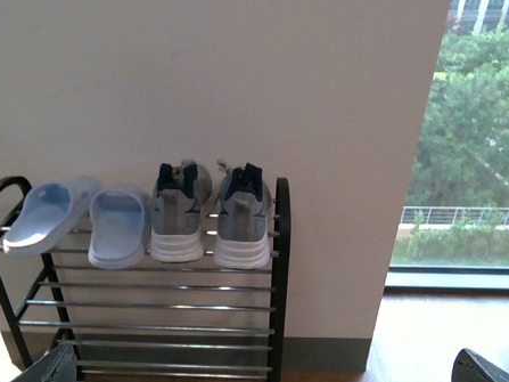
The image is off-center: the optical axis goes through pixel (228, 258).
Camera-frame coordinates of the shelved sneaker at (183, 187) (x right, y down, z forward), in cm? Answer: (-6.5, -10.5, 67.5)
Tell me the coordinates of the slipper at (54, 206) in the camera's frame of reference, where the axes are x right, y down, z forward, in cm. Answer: (-27.4, -8.1, 71.2)
